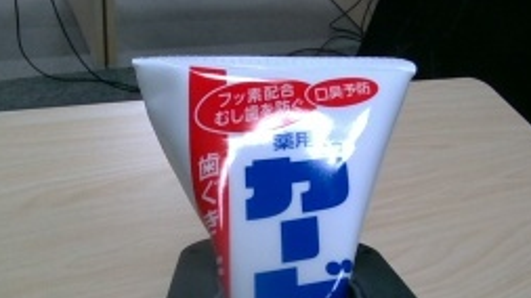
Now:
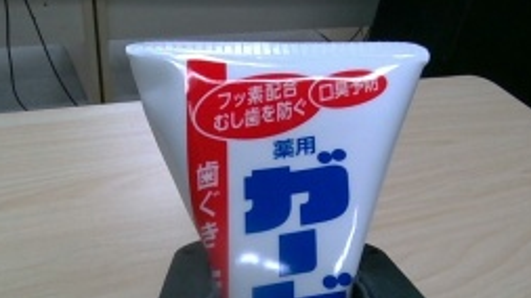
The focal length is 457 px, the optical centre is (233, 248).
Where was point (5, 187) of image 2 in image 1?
[72, 178]
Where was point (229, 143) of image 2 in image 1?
moved
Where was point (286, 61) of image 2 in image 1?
moved
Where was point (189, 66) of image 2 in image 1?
moved
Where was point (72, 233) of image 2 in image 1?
[134, 223]
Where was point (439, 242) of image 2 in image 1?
[431, 239]
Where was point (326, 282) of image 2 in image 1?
moved
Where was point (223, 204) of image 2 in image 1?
moved
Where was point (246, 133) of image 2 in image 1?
moved
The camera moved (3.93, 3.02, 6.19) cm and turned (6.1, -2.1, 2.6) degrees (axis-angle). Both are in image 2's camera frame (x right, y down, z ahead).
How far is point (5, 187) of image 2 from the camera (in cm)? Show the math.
In image 1: (72, 178)
Lens distortion: small
Without the rotation = (72, 178) rotated by (-6.1, 2.1, -2.6) degrees = (90, 235)
Disparity in x = 90 − 5 = 85 px
Pixels from centre = 90 − 233 = -143 px
Depth = (focal length × move right − pixels from centre × move ahead) / disparity = (457 × 3.93 − (-143) × 6.19) / 85 = (1796.01 − (-885.17)) / 85 = 2681.18 / 85 = 31.5 cm
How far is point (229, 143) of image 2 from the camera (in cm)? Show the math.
In image 1: it moved, so can't triangulate
Depth by eye ≈ 7.9 cm
